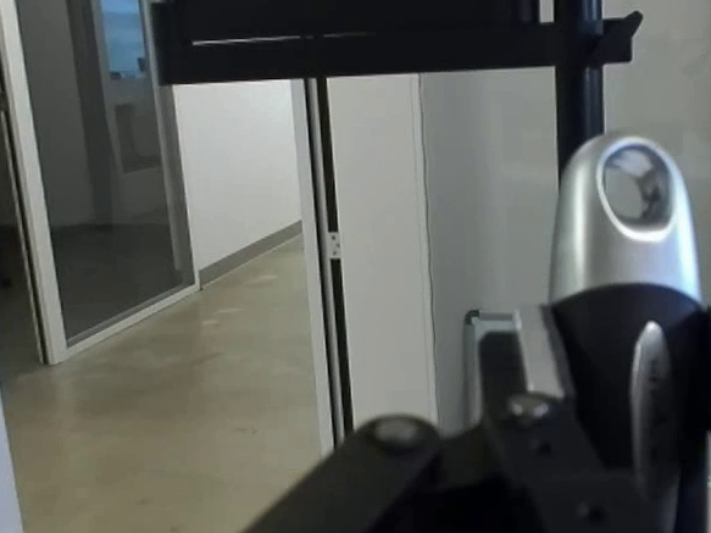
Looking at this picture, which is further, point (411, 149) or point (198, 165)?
point (198, 165)

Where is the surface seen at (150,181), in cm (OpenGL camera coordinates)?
(-88.6, 37.5, -406.5)

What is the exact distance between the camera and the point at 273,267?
5.243 meters

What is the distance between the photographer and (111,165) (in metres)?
3.820

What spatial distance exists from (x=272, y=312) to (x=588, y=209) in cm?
423.4

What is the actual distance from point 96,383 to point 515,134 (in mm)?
2405

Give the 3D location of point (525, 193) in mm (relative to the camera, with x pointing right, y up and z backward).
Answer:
(338, 146, -1756)

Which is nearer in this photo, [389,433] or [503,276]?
[389,433]

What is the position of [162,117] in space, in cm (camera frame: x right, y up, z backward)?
(-83.8, 65.8, -408.1)

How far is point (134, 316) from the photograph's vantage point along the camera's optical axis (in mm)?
4148

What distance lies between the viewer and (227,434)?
2984 mm

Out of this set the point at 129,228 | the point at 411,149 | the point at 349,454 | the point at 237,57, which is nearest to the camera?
the point at 349,454

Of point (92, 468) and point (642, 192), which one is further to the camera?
point (92, 468)

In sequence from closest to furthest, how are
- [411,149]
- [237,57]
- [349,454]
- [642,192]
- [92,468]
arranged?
[349,454], [642,192], [237,57], [411,149], [92,468]

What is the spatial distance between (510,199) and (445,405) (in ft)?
1.439

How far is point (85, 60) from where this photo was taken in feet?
11.686

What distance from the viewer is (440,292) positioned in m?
1.750

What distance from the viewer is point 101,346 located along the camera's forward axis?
408.7 cm

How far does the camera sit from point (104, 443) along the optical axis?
3.036 metres

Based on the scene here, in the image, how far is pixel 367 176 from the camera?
5.693ft

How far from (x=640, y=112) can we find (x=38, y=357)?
296.3cm

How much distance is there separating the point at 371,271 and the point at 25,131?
6.477 feet

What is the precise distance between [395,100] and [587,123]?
3.868 ft
